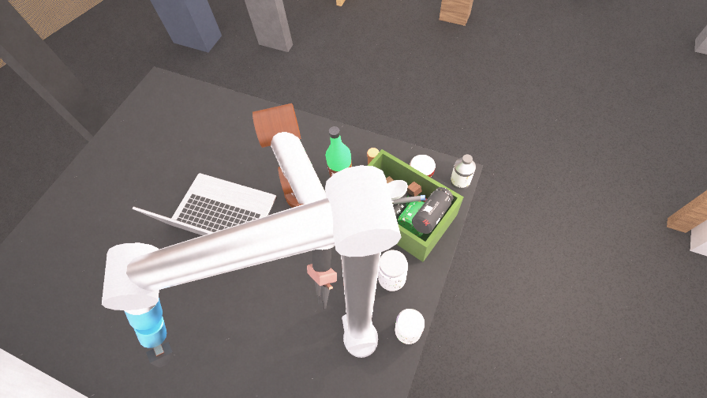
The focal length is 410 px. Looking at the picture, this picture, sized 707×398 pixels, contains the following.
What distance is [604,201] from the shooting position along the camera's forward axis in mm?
2341

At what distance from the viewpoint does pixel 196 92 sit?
1.658m

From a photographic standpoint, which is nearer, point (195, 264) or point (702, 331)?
point (195, 264)

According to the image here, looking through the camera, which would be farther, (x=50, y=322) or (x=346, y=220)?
(x=50, y=322)

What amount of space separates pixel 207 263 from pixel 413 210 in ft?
2.640

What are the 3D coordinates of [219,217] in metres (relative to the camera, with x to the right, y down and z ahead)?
(-0.443, 0.061, 1.365)

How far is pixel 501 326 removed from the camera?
2054 mm

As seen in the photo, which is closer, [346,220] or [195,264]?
[346,220]

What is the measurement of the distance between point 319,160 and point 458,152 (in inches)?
53.00

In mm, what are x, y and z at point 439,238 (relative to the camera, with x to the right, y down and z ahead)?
(264, 120, 1271)

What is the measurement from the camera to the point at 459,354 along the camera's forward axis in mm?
2004

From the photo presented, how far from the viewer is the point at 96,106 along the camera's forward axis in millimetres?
1948

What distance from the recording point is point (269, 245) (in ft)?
1.612

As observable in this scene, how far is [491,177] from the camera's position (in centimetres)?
246.1

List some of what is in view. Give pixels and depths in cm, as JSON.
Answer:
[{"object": "laptop", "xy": [217, 206], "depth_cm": 138.7}, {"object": "jar", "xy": [432, 210], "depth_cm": 116.5}, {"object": "bowl", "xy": [397, 189], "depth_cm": 128.9}, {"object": "bottle", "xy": [462, 172], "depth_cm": 129.0}]

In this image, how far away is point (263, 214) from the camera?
1.362 meters

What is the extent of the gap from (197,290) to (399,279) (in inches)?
24.47

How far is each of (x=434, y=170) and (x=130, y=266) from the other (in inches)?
40.29
